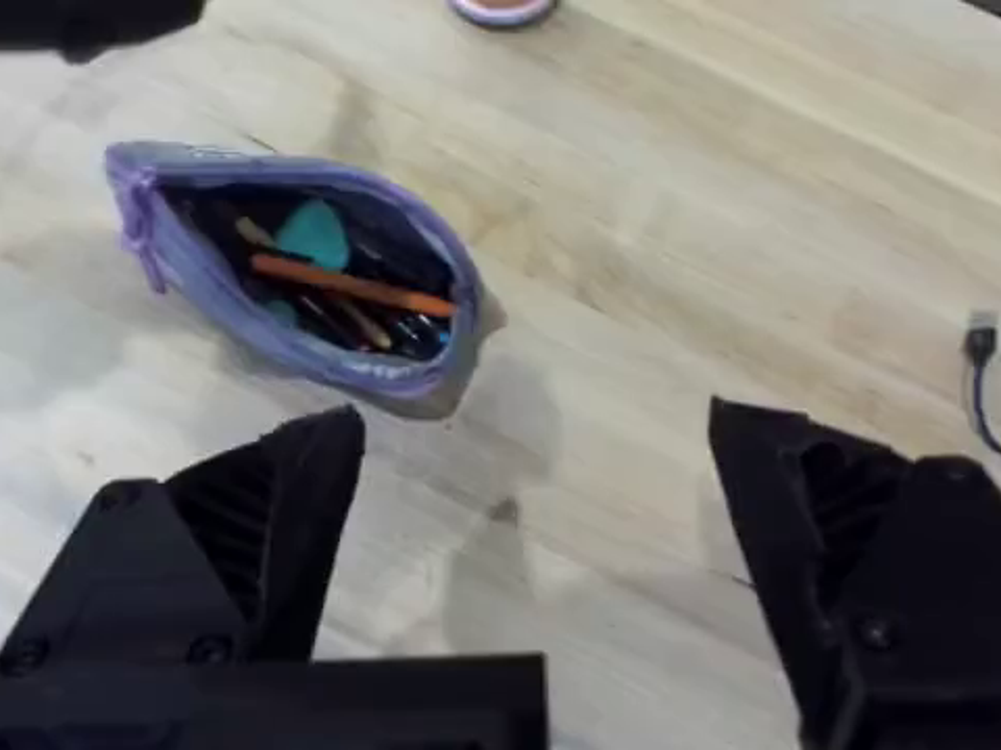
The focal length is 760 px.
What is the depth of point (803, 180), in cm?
48.1
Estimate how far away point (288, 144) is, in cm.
47.6
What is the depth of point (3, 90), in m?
0.479
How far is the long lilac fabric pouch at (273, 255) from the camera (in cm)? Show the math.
Real span ≈ 17.9 cm
Edge pixels: (122, 211), (478, 316)
Span in pixels = √((478 − 122)² + (316 − 211)²) = 371 px
Depth = focal length × real span / span in pixels = 760 × 17.9 / 371 = 36.7 cm
